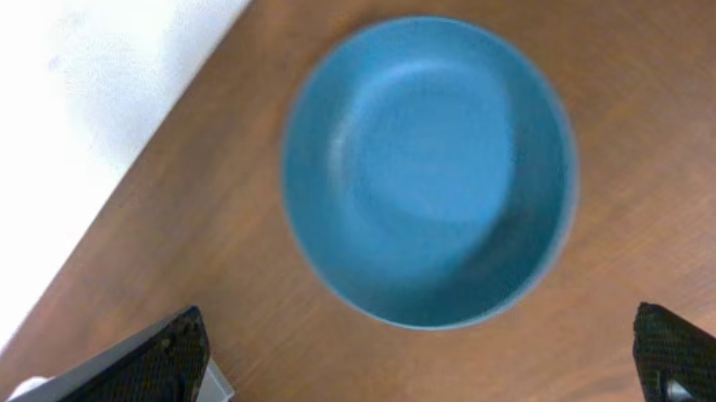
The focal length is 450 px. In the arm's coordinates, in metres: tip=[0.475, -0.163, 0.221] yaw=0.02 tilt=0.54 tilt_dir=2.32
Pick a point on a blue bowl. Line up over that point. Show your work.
Blue bowl: at (431, 175)
Spot straight below the gripper: (533, 211)
Error right in the picture: about -0.075 m
Error up in the picture: about 0.020 m
Picture right, in the arm's axes = (cos(yaw), sin(yaw)) = (cos(0.02), sin(0.02)) = (1.000, 0.020)
Picture up, in the arm's axes = (-sin(yaw), cos(yaw)) = (-0.020, 1.000)
Move = error right * picture right + error up * picture up = -0.075 * (1.000, 0.020) + 0.020 * (-0.020, 1.000) = (-0.075, 0.018) m
New position = tip + move = (0.475, -0.163) + (-0.075, 0.018) = (0.400, -0.145) m
Length of the move = sqrt((-0.075)^2 + 0.018^2) = 0.077 m
Lined up before moving (within 0.02 m)? 0.077 >= 0.02, so no
